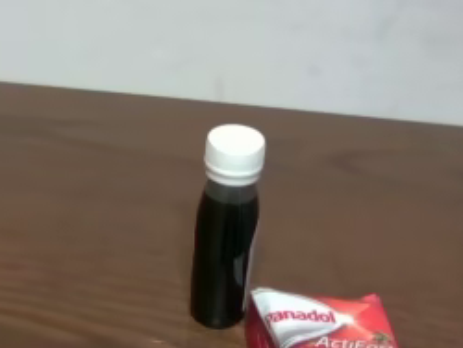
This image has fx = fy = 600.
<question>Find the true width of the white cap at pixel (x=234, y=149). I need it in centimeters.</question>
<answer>Maybe 2.9 cm.</answer>
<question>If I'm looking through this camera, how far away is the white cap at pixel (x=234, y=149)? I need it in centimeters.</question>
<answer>Somewhere near 29.7 cm.</answer>
